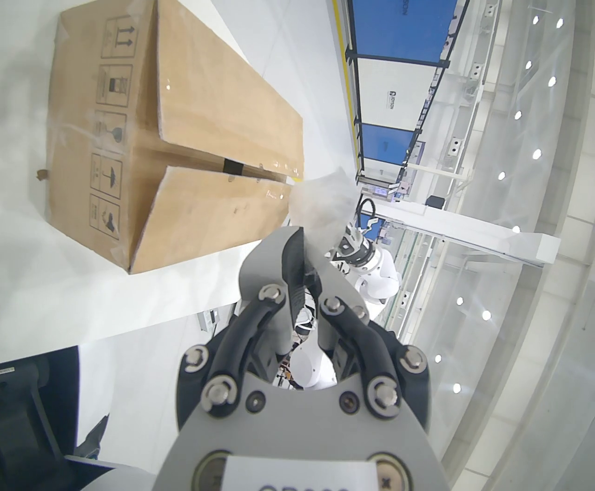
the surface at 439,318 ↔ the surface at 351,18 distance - 300.9 in.
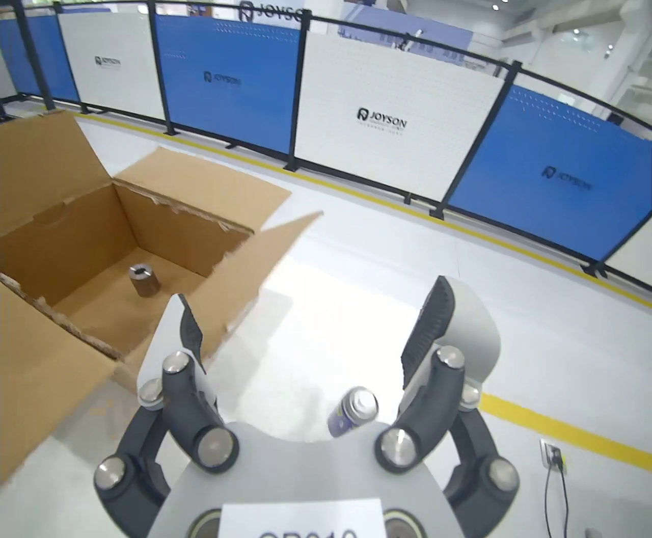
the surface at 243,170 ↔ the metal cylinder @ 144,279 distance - 81.1 in.
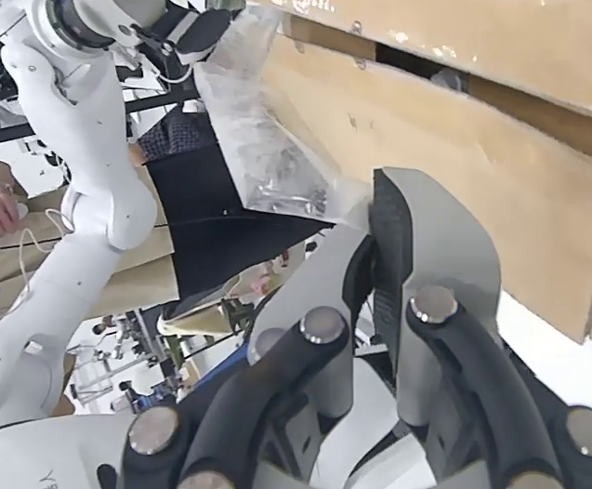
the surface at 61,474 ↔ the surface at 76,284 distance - 9.7 in.
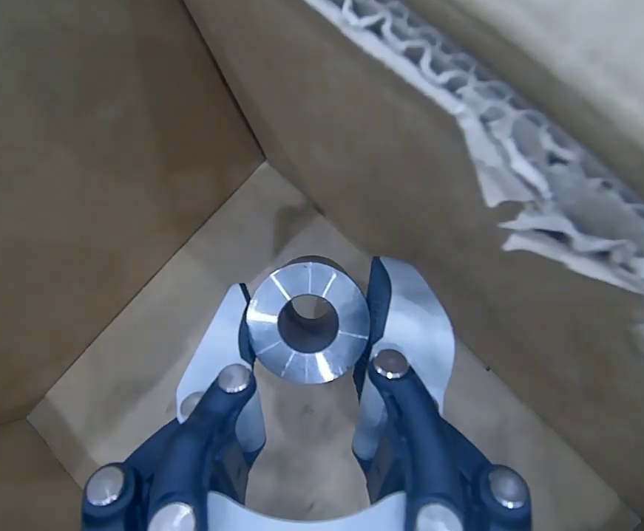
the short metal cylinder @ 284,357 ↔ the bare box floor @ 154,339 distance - 5.2 in.
